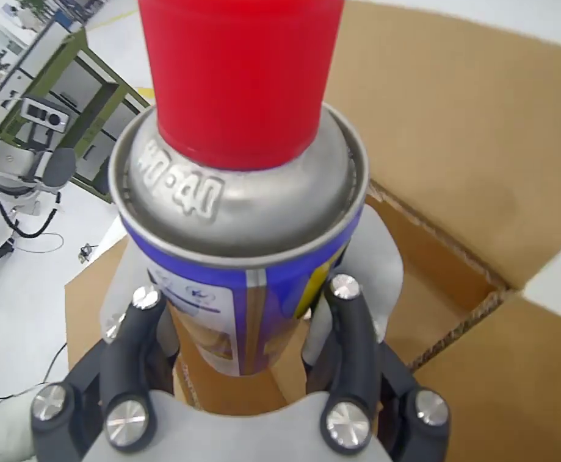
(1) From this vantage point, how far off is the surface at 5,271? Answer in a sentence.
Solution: Relative to the camera, the surface at 5,271 sits at a depth of 2.398m.
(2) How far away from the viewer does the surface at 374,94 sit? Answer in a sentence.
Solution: The camera is separated from the surface at 374,94 by 0.232m.
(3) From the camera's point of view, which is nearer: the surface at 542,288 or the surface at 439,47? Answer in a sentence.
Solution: In this photo, of the surface at 542,288 and the surface at 439,47, the one closer to the camera is the surface at 439,47.
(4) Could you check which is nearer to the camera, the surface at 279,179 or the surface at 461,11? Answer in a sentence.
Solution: Weighing the surface at 279,179 against the surface at 461,11 for camera distance, the nearer is the surface at 279,179.
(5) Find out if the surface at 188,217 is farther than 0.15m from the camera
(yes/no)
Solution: no
